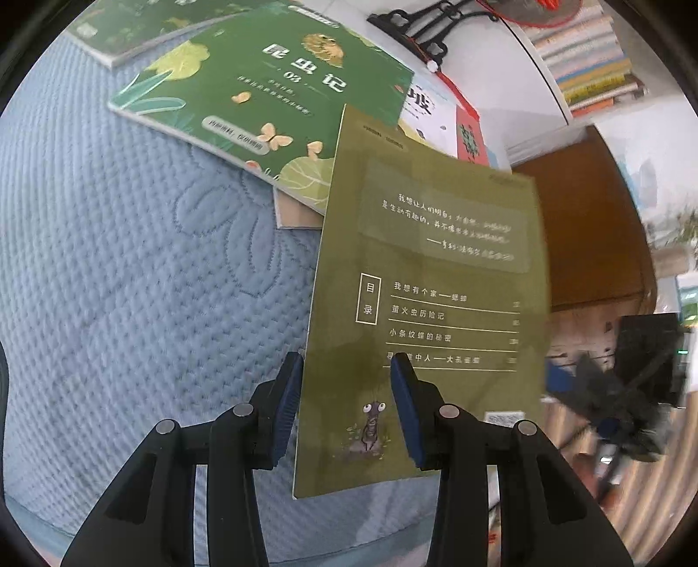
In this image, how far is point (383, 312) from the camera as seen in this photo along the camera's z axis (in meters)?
0.139

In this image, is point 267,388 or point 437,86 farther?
point 437,86

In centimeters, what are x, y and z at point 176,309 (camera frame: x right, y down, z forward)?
(-7.3, 0.8, 9.9)

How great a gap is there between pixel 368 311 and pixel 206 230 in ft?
0.290

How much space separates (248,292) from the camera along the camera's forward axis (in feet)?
0.385

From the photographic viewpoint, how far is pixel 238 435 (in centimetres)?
6.3

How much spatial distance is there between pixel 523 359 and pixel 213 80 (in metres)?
0.276

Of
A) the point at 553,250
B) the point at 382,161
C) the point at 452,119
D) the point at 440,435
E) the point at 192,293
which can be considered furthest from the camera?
the point at 553,250

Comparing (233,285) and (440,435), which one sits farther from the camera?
(233,285)

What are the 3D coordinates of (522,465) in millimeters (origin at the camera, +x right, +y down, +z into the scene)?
(48, 48, 50)

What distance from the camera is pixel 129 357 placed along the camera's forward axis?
0.083 meters

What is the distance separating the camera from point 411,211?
15.6 centimetres

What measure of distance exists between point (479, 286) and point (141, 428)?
20.2 cm

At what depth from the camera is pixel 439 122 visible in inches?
8.37

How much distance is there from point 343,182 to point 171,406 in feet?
0.451

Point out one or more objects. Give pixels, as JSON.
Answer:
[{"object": "green book", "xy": [271, 92]}, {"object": "blue quilted bedspread", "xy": [131, 262]}]

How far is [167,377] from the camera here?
9.2 centimetres

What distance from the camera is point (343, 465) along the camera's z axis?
0.406 ft
